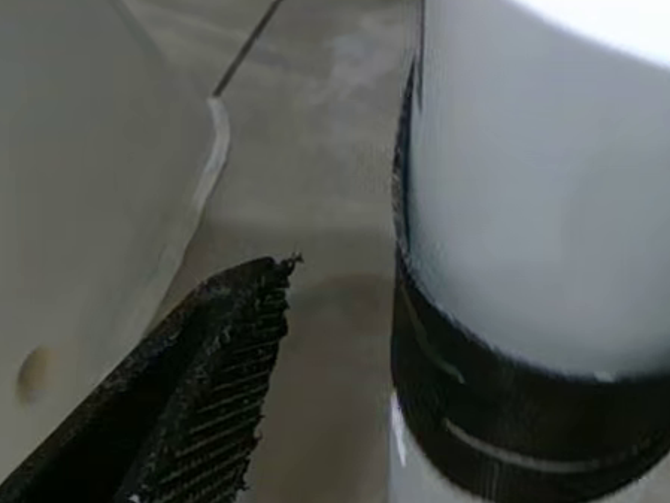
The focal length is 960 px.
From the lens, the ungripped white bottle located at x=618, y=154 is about 0.09 m away.
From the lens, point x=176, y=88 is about 0.36 m away.
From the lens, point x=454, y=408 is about 0.15 m away.
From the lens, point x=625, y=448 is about 0.14 m away.
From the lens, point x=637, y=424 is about 0.14 m away.
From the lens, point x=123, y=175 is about 0.33 m away.
